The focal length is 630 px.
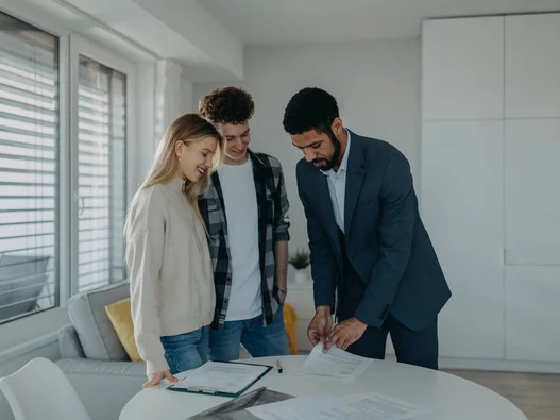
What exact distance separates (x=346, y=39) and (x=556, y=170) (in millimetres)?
1922

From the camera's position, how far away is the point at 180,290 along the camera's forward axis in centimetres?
195

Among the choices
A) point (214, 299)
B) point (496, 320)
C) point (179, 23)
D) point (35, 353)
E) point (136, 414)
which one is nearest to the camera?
point (136, 414)

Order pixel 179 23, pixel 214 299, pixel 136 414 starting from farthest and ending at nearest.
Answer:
pixel 179 23
pixel 214 299
pixel 136 414

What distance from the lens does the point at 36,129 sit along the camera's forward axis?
327cm

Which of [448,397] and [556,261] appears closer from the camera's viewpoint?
[448,397]

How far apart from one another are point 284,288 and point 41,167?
1.63 meters

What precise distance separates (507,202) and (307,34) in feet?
6.54

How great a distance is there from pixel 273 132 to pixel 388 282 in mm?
3487

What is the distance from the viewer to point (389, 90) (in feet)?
17.0

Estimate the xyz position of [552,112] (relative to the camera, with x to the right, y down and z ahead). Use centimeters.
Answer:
(191, -69, 443)

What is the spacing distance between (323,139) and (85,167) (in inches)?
86.9

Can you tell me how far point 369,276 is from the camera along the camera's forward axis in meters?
2.12

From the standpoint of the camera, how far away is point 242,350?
15.6 feet

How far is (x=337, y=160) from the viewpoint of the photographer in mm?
2091

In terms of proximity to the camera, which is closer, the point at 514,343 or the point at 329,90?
the point at 514,343

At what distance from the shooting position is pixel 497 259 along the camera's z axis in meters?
4.50

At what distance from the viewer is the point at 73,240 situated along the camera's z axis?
3591mm

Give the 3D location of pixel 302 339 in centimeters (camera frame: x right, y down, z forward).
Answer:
(17, 100, 489)

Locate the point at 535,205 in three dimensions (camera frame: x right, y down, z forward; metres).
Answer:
(1.80, -0.03, 4.46)

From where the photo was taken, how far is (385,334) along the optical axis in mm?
2211

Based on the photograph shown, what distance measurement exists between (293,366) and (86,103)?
251 cm
